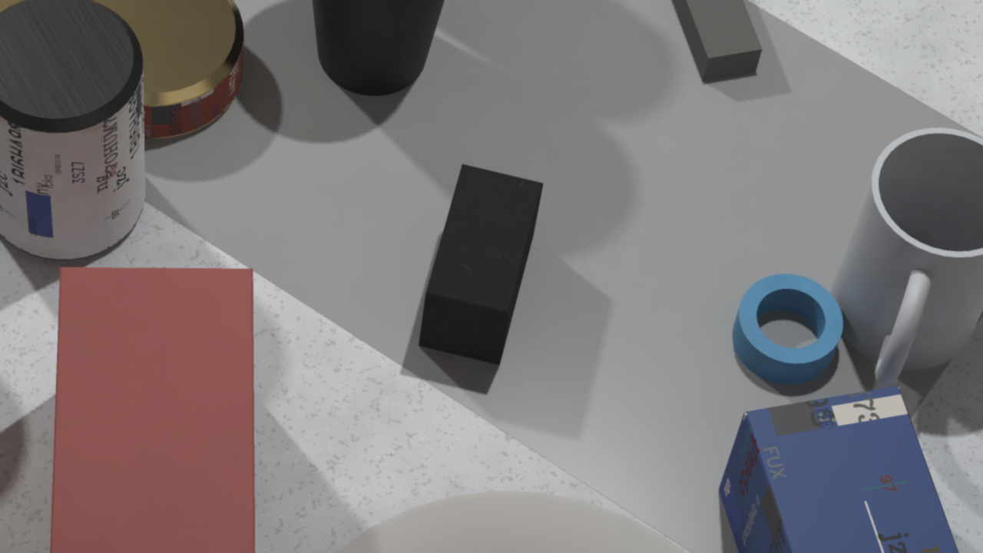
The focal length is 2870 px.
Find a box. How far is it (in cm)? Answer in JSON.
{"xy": [480, 264], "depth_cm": 128.4}
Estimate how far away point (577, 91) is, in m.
1.40
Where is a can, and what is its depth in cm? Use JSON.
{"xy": [69, 128], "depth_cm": 122.9}
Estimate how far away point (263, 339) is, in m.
1.31
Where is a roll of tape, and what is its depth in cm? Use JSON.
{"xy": [797, 302], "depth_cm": 133.3}
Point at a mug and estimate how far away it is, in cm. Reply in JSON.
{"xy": [907, 276], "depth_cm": 126.9}
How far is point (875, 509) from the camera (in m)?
1.21
